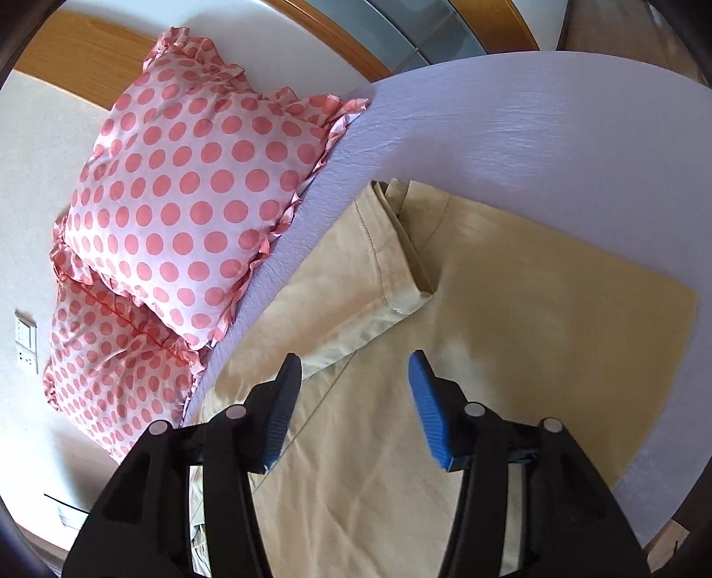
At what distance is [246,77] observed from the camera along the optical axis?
360 mm

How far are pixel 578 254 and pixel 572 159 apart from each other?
0.059 m

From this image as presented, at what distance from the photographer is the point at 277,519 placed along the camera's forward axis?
5.57 inches

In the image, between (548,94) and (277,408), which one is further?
(548,94)

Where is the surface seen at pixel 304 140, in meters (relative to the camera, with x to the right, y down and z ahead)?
(-0.063, -0.184, 0.301)

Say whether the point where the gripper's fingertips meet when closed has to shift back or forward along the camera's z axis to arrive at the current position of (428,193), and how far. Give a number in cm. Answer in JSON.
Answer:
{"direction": "forward", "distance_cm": 3.0}

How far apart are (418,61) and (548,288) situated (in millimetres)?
1150

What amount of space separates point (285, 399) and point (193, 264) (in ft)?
0.867

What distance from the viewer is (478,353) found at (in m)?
0.107

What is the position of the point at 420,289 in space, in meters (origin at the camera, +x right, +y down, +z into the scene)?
(0.030, 0.000, 0.123)

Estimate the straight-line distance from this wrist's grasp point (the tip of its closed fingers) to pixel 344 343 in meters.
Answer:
0.025

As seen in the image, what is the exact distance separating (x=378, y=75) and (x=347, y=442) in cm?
65.6

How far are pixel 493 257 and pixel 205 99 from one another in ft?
1.207

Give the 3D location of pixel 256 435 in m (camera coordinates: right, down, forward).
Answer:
(-0.030, 0.044, 0.070)

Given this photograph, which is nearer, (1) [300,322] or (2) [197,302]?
(1) [300,322]

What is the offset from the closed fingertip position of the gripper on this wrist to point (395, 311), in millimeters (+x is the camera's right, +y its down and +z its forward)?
(18, -25, 3)

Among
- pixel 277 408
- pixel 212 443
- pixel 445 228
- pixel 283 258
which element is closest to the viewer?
pixel 212 443

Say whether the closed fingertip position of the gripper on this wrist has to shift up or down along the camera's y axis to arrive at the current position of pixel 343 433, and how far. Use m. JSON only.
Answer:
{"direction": "down", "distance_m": 0.044}

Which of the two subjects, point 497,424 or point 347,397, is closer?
point 497,424

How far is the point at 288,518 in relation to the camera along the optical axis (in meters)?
0.136

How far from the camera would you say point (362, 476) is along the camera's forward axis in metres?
0.118

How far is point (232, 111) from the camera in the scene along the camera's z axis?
0.259 m

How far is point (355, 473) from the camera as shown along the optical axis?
0.122 metres

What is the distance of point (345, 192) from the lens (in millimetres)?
245

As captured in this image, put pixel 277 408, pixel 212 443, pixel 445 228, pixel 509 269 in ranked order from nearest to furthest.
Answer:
pixel 212 443 → pixel 277 408 → pixel 509 269 → pixel 445 228

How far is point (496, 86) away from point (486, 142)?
7.5 centimetres

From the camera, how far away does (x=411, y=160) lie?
0.194 metres
